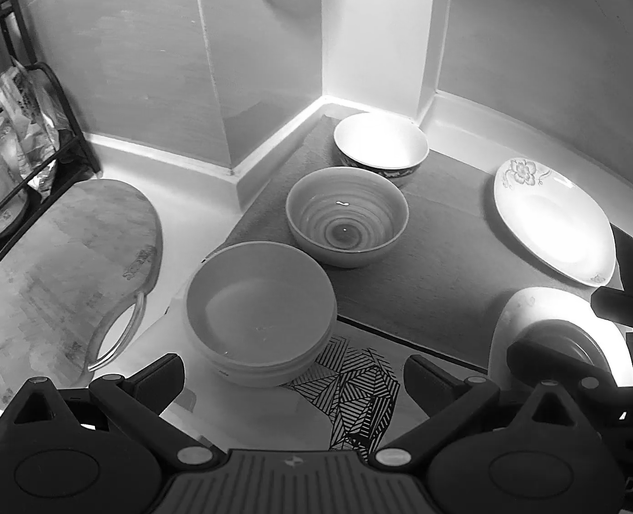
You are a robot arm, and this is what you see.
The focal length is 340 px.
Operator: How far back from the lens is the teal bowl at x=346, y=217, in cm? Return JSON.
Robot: {"estimate_cm": 39.7}
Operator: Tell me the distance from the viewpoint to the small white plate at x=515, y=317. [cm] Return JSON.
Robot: {"estimate_cm": 29.7}
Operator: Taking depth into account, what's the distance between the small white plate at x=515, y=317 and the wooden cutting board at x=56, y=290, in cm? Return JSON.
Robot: {"estimate_cm": 51.3}
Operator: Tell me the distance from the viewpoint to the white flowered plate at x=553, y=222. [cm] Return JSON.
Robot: {"estimate_cm": 41.1}
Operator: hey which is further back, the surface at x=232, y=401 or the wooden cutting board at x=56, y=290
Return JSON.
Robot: {"estimate": "wooden cutting board at x=56, y=290"}
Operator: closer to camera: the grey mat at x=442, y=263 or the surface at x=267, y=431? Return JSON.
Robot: {"estimate": "surface at x=267, y=431"}
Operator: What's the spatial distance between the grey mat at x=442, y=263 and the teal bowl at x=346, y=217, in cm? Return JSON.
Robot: {"estimate_cm": 12.1}
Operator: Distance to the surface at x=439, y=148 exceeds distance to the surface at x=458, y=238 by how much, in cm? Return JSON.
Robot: {"estimate_cm": 12.3}
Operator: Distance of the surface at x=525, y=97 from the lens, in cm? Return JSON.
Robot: {"estimate_cm": 48.1}
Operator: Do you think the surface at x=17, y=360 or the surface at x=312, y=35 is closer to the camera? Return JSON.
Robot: {"estimate": "surface at x=17, y=360"}
